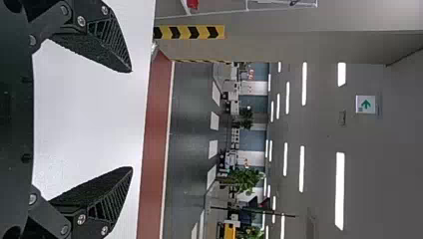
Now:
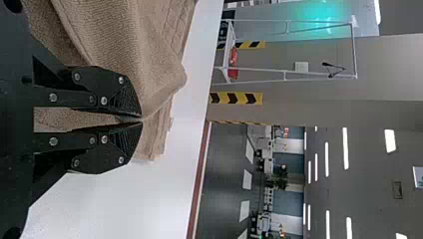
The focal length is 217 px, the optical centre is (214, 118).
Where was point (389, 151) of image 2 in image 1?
[340, 85]
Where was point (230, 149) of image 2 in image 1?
[196, 91]
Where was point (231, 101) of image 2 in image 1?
[193, 35]
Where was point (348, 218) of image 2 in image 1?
[302, 146]
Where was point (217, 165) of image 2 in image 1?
[184, 109]
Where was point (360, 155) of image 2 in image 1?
[316, 91]
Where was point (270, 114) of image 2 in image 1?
[233, 49]
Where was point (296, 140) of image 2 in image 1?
[261, 83]
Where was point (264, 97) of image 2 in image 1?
[227, 30]
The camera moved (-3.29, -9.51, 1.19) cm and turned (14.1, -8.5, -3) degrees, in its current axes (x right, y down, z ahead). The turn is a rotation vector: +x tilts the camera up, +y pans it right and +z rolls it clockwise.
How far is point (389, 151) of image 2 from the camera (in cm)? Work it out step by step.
In image 1: (340, 85)
Lens distortion: small
Corrected for the turn = (340, 85) rotated by (-14.1, 8.5, 3) degrees = (387, 146)
Parallax in y = 146 - 151 = -5 px, too small to triangulate
Depth by eye ~ 341.6 cm
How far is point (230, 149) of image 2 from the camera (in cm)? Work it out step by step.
In image 1: (196, 91)
Lens distortion: small
Corrected for the turn = (196, 91) rotated by (-14.1, 8.5, 3) degrees = (228, 145)
Parallax in y = 145 - 149 = -4 px, too small to triangulate
Depth by eye ~ 460.0 cm
